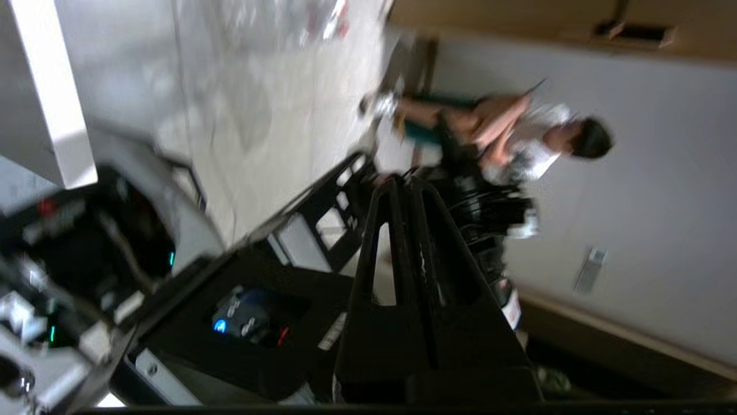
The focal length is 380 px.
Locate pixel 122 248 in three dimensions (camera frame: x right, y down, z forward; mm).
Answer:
(-533, 81, 824)

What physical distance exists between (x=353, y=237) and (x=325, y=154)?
1309 mm

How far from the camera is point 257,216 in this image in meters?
1.64

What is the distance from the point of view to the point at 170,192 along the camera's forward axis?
86.0cm

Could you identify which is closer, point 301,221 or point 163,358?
point 163,358

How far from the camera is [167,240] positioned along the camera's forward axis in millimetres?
896

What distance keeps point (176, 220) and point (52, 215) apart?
250mm

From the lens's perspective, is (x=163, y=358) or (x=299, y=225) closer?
(x=163, y=358)

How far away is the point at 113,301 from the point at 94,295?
46 mm

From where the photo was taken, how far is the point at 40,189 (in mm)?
635

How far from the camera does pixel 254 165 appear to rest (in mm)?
1515

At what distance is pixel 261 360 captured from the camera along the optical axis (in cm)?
33.7

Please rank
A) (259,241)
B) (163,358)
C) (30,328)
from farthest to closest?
(30,328) → (259,241) → (163,358)

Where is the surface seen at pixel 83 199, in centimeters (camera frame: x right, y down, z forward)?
(-54.1, -2.3, 71.9)

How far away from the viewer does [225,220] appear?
148.9 centimetres

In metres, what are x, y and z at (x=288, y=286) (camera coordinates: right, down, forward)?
(-0.085, 0.082, 0.413)

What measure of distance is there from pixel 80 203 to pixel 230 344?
1.805 ft

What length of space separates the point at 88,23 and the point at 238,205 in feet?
2.61

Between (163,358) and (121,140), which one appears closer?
(163,358)

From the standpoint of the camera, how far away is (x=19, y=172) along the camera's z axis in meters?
0.61

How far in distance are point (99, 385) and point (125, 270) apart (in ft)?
1.73

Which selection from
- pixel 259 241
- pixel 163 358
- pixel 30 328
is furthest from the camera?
pixel 30 328

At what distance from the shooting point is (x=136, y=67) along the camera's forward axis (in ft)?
3.22
